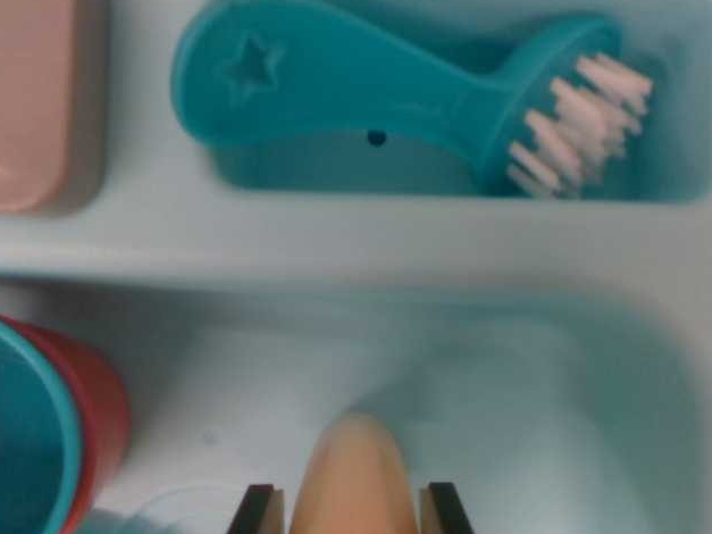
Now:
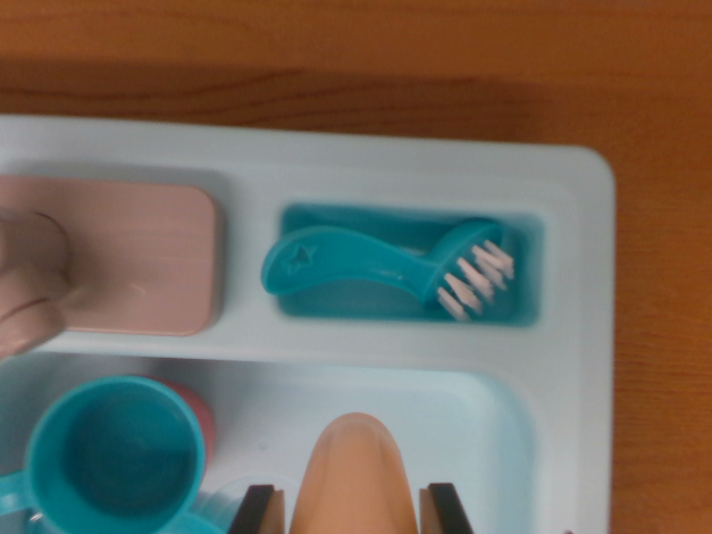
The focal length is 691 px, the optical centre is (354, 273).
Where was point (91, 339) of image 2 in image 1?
out of view
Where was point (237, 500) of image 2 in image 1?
[169, 526]
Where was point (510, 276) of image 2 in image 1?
[636, 127]
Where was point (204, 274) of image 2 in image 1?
[53, 84]
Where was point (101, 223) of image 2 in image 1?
out of view
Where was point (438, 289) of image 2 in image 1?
[512, 145]
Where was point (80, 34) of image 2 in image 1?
out of view
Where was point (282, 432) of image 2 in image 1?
[240, 415]
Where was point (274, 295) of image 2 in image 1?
[204, 146]
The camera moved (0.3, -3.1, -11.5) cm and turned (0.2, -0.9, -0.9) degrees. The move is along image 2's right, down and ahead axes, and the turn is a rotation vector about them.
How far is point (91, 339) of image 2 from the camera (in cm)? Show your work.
Match in image 1: out of view, so can't triangulate
Depth: about 23.7 cm
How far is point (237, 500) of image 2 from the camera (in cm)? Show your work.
Match in image 1: (169, 526)
Lens distortion: small
Corrected for the turn = (169, 526) rotated by (-0.2, 0.9, 0.9) degrees = (176, 525)
Parallax in x = 176 - 237 = -61 px
Pixels from centre = 176 - 354 = -178 px
Depth = (focal length * move right - pixels from centre * move ahead) / parallax = (691 * 0.3 - (-178) * (-11.5)) / (-61) = (207.3 - 2047) / (-61) = -1839.7 / (-61) = 30.2 cm
